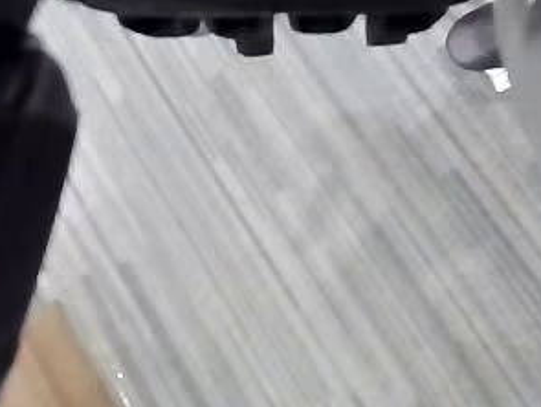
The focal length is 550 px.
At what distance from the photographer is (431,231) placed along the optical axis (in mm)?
752

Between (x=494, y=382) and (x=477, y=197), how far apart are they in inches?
9.82

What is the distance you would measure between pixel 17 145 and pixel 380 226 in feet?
2.437

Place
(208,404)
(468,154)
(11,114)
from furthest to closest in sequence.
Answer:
(208,404)
(468,154)
(11,114)

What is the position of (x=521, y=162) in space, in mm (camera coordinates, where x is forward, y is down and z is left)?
(677, -50, -293)

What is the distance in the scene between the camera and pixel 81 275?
1092mm

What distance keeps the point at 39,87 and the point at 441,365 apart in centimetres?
82.1

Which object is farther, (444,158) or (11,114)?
(444,158)

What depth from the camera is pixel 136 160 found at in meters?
0.939

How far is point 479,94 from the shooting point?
2.202 ft

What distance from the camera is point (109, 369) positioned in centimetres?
113.4

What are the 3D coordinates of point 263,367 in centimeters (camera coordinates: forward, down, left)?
(95.0, 26.7, 1.4)

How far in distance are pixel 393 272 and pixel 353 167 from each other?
6.04 inches

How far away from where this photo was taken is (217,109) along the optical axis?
32.92 inches

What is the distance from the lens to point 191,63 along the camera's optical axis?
829 millimetres

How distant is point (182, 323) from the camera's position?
1.002 metres

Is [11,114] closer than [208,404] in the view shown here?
Yes

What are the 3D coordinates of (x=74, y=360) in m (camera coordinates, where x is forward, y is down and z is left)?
(1.102, 0.305, 0.384)

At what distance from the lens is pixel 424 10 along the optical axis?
0.257 ft

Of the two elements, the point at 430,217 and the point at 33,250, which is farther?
the point at 430,217

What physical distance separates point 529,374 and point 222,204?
46.8cm

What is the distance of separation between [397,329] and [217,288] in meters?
0.294

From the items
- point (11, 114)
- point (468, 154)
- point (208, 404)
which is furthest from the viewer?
point (208, 404)
